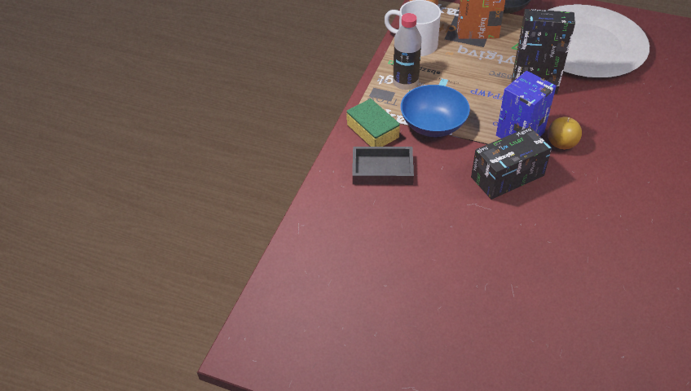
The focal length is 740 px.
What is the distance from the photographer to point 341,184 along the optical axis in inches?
54.22

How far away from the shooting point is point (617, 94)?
152.8cm

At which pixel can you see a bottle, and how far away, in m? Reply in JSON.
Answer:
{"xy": [407, 54], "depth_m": 1.475}

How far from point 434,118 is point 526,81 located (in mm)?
201

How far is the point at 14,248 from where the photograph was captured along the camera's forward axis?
2479 mm

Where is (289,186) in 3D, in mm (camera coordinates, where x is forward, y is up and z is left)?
(2641, 34, 200)

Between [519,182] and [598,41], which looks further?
[598,41]

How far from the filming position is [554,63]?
1.470 metres

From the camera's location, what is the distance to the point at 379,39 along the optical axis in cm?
319.4

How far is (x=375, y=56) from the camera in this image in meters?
1.625

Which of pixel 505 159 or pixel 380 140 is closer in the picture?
pixel 505 159

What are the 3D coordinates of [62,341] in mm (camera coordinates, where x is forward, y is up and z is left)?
(2241, -445, 861)

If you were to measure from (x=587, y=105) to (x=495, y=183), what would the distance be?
34.0 centimetres

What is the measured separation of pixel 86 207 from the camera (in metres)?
2.595

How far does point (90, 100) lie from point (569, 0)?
1.983 metres

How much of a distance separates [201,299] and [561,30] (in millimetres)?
1420

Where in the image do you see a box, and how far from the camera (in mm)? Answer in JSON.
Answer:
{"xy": [543, 44], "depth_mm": 1439}

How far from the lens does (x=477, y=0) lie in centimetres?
157.9

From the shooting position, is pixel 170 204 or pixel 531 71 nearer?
pixel 531 71
